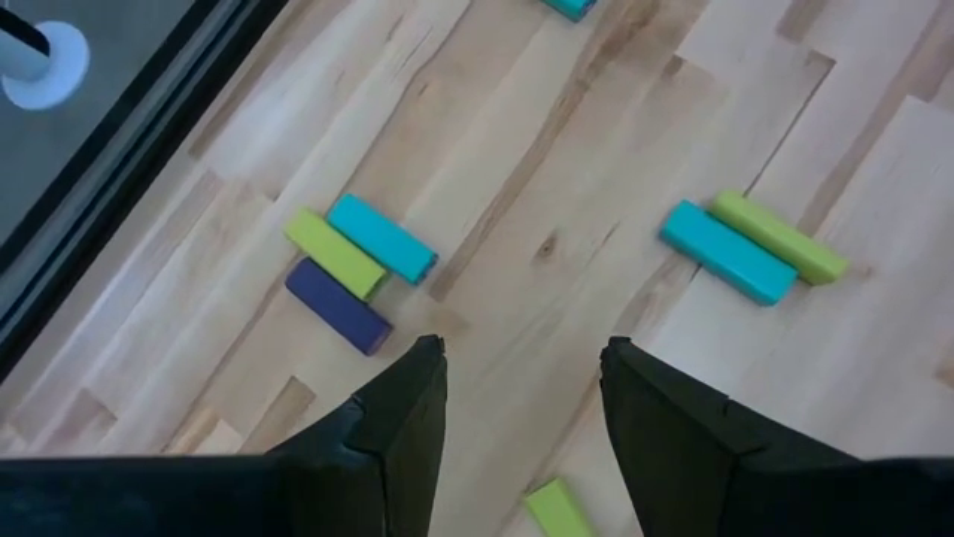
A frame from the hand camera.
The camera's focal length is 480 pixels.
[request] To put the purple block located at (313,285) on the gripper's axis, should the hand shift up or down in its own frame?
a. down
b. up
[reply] a
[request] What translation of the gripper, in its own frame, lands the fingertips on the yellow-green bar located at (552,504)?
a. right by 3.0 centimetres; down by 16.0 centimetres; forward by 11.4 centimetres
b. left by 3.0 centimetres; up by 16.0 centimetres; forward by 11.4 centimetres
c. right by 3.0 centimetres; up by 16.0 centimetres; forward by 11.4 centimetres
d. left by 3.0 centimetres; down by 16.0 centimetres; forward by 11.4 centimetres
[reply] a
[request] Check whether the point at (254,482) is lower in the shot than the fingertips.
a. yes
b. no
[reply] a
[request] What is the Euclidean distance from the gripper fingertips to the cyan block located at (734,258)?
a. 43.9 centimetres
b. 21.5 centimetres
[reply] b
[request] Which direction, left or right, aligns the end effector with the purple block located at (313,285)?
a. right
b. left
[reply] b
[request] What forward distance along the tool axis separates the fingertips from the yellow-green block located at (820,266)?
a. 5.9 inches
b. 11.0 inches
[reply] a
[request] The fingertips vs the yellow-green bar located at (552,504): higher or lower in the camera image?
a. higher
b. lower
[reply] a
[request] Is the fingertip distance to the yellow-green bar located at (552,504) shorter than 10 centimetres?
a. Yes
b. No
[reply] b
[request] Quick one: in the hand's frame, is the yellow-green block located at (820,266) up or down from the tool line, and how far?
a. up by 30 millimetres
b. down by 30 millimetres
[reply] b
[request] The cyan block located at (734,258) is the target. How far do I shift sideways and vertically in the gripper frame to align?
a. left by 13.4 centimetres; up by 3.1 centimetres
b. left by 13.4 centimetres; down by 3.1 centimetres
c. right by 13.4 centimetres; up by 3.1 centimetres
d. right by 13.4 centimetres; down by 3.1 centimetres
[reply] d
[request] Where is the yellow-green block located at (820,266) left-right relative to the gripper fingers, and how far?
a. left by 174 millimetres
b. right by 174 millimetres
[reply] b
